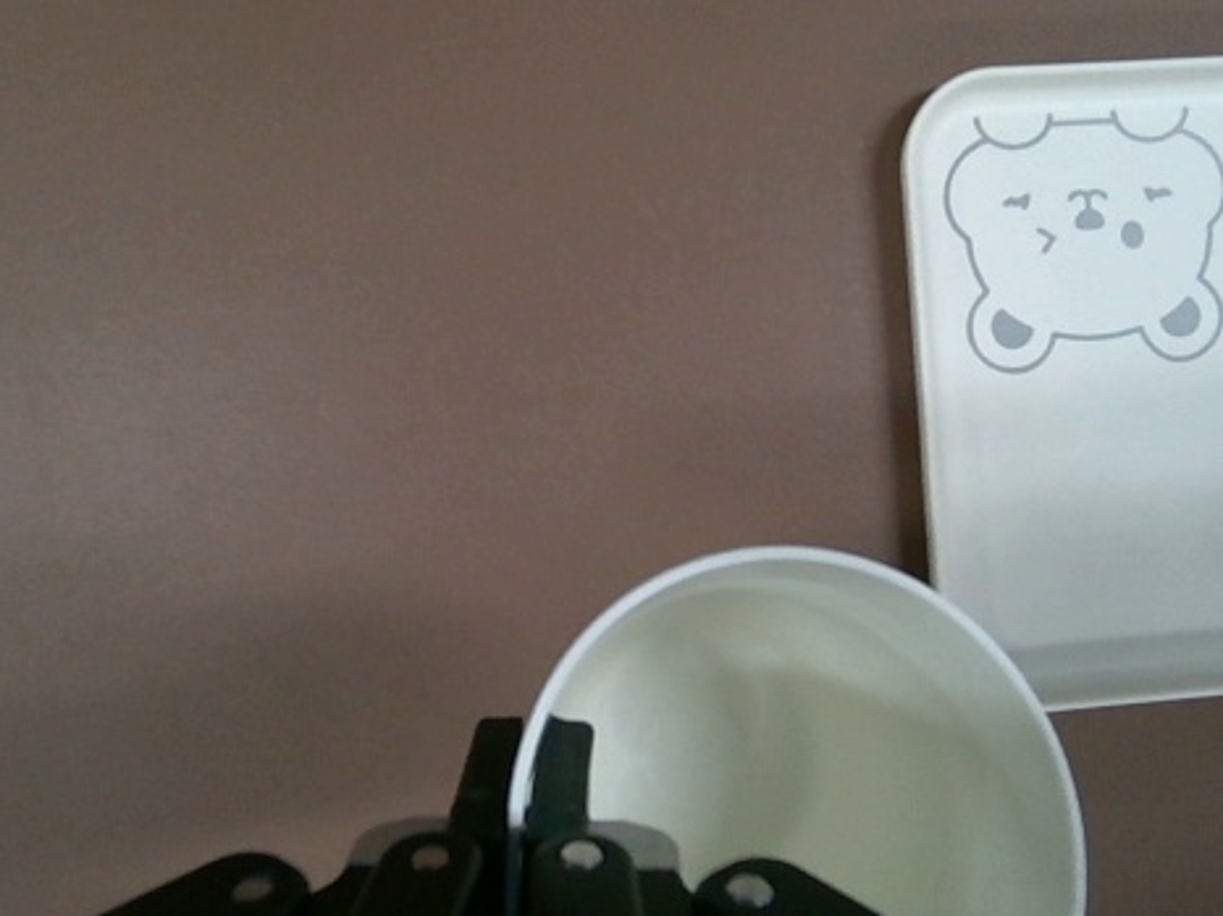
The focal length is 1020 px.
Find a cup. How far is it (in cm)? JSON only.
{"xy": [791, 707], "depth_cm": 19.9}
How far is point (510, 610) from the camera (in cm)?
34.9
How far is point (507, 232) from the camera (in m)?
0.349
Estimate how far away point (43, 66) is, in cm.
34.1
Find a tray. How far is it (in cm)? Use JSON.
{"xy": [1171, 250], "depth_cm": 35.8}
